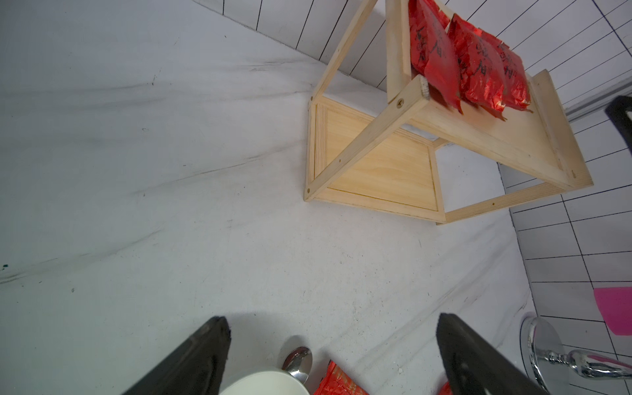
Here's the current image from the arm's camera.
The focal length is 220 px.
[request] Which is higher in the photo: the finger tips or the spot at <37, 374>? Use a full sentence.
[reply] In the photo, the finger tips appear higher than the spot at <37, 374>.
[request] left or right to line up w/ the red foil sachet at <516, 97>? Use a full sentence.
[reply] Aligning the TCP with the red foil sachet at <516, 97> requires a shift to the right.
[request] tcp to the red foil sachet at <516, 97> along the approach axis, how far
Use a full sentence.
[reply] Looking down the gripper's axis, the fingertips are behind the red foil sachet at <516, 97> by 0.181 m.
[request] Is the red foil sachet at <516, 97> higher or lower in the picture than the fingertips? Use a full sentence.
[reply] The red foil sachet at <516, 97> is higher in the picture.
